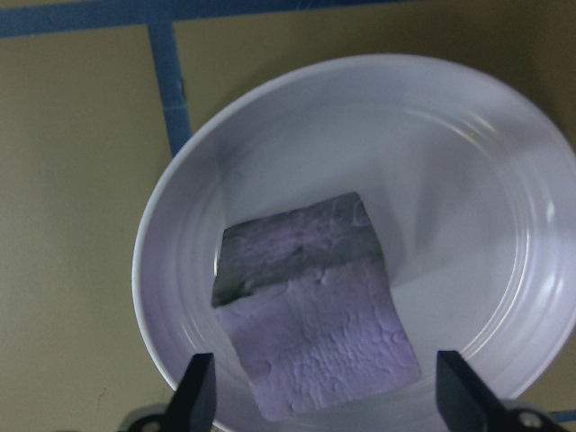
Report the point-to-point distance between the purple block at <315, 315> and the spot at <13, 123>. (Unit: centimeters) -> About 14.6cm apart.
From where this photo was taken, how far away is the lavender plate at <450, 180>? (Unit: centimeters) -> 18.6cm from the camera.
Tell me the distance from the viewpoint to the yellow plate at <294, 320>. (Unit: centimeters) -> I don't see any yellow plate in this image.
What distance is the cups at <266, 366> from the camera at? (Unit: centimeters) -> This photo doesn't show any cups.
